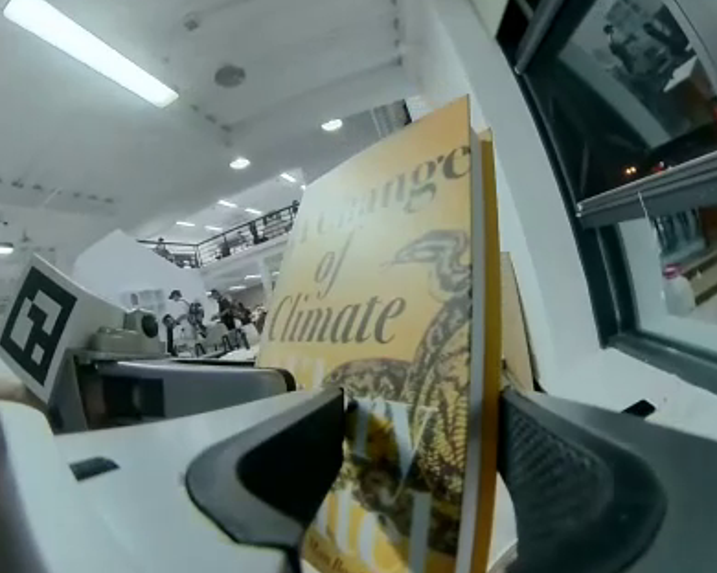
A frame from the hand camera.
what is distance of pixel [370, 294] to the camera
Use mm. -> 116 mm
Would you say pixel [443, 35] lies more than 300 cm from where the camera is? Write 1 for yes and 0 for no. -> 0
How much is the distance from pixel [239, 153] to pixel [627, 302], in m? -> 3.357 m
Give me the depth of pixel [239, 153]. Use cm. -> 261.3 cm
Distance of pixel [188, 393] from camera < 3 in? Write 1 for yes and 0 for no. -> 0
